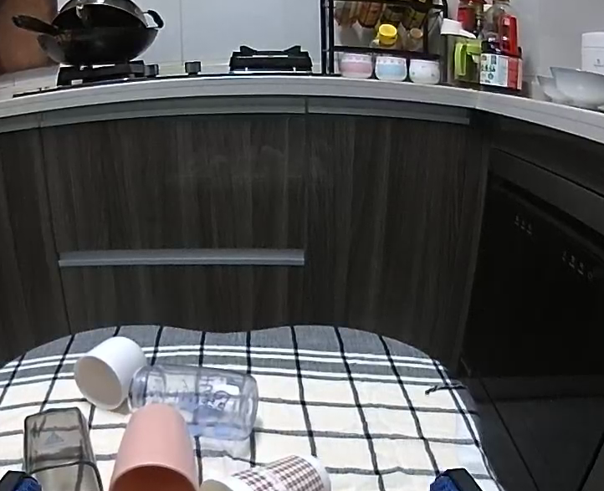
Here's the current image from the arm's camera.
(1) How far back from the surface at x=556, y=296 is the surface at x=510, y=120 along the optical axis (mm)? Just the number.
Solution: 175
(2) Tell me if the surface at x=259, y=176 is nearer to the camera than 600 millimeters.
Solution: no
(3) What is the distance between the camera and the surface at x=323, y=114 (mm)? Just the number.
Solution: 1086
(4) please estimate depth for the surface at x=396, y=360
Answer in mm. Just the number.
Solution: 649
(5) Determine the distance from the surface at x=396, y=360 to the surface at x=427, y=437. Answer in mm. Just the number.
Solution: 153
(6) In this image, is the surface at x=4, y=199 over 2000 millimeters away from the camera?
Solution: no
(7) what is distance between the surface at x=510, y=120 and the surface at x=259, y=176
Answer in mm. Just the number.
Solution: 548
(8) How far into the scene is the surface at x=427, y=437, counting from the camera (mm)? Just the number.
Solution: 506
